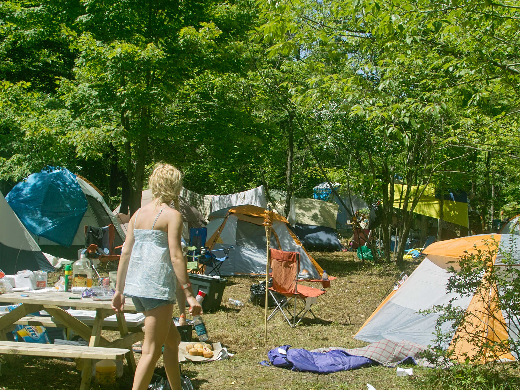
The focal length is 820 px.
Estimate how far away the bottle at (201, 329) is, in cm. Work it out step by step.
Endpoints: (195, 315), (204, 341)
Real size ~ 18.7 cm
Apparent size = sqrt((204 - 195)**2 + (341 - 315)**2) = 28 px
Depth = focal length * real size / apparent size = 820 * 18.7 / 28 = 547.6 cm
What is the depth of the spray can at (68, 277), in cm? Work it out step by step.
Endpoints: (68, 263), (68, 291)
Real size ~ 20.6 cm
Apparent size = 291 - 263 = 28 px
Depth = focal length * real size / apparent size = 820 * 20.6 / 28 = 603.3 cm
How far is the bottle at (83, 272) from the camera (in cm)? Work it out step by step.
Endpoints: (82, 254), (82, 287)
Real size ~ 25.5 cm
Apparent size = 287 - 254 = 33 px
Depth = focal length * real size / apparent size = 820 * 25.5 / 33 = 633.6 cm
